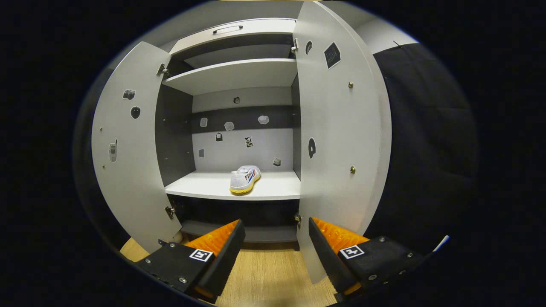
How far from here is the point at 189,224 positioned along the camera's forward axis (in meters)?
0.423

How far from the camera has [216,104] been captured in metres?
0.583

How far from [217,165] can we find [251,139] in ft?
0.763

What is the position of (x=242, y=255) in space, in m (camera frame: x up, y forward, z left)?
(-0.466, 0.414, 0.130)

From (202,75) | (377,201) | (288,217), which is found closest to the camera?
(377,201)

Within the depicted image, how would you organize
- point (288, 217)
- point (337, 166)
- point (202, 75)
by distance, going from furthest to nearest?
point (288, 217), point (202, 75), point (337, 166)

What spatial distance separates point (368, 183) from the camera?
0.323 feet

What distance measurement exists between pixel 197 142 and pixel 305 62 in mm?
619

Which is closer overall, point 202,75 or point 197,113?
point 202,75

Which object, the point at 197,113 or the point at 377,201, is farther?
the point at 197,113

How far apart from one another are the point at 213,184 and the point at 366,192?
470 mm

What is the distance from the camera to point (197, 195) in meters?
0.365

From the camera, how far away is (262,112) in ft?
1.979

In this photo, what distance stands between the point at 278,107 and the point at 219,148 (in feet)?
1.176

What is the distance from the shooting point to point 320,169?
217mm

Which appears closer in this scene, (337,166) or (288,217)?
(337,166)

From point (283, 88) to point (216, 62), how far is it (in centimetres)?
39.0

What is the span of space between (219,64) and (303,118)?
1.159 feet

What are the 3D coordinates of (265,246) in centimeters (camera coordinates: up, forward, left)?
(-44.9, 47.6, 3.4)

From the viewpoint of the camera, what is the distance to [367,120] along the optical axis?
95 millimetres

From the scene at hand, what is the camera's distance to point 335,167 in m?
0.164

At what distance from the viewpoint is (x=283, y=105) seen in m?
0.601

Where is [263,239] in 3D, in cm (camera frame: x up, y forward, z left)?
(-32.6, 38.8, 3.4)
